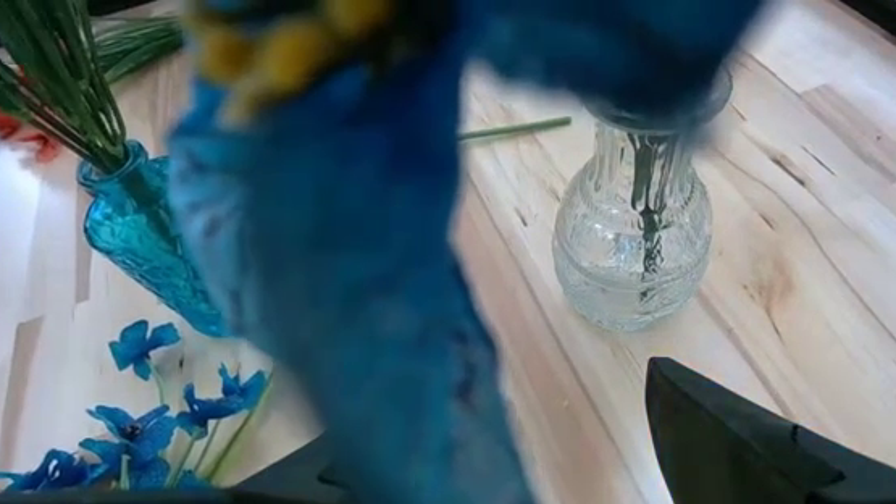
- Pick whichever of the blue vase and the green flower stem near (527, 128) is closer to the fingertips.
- the blue vase
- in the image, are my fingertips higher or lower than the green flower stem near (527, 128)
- lower
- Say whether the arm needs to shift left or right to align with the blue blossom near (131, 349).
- left
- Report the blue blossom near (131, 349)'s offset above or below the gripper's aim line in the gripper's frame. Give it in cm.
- 7.1 centimeters down
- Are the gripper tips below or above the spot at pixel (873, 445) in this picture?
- above
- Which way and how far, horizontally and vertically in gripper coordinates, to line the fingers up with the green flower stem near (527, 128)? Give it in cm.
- 0.6 centimeters to the right, 3.4 centimeters up
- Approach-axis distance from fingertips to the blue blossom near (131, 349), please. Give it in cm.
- approx. 15.4 centimeters
